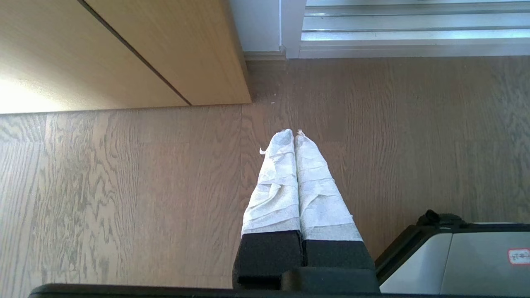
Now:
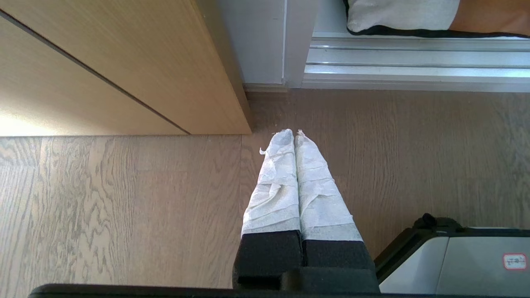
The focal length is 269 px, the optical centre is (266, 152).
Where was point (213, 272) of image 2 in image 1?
[217, 238]
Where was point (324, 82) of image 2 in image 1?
[321, 50]
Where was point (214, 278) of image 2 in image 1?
[218, 245]
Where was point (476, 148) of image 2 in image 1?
[474, 111]
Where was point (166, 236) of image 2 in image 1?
[170, 205]
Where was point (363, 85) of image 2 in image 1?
[360, 52]
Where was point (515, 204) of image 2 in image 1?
[513, 164]
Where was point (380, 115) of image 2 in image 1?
[378, 82]
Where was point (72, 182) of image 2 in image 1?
[77, 156]
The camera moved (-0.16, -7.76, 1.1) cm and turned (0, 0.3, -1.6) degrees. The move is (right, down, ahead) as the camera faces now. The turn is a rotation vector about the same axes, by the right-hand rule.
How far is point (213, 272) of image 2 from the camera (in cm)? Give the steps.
Same point in image 1: (217, 238)
Lens distortion: small
Corrected for the turn = (217, 238) rotated by (0, -0.3, 1.6) degrees = (213, 237)
Disparity in y = 237 − 272 = -35 px
Pixels from centre = 237 − 152 = 85 px
Depth = (focal length × move down − pixels from centre × move ahead) ÷ disparity = (269 × (-7.76) − 85 × 1.1) ÷ (-35) = (-2087.44 − 93.5) ÷ (-35) = -2180.94 ÷ (-35) = 62.3 cm
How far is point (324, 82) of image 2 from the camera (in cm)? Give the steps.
Same point in image 1: (321, 50)
Lens distortion: small
Corrected for the turn = (321, 50) rotated by (0, -0.3, 1.6) degrees = (322, 52)
Disparity in y = 52 − 82 = -30 px
Pixels from centre = 52 − 152 = -100 px
Depth = (focal length × move down − pixels from centre × move ahead) ÷ disparity = (269 × (-7.76) − (-100) × 1.1) ÷ (-30) = (-2087.44 − (-110)) ÷ (-30) = -1977.44 ÷ (-30) = 65.9 cm
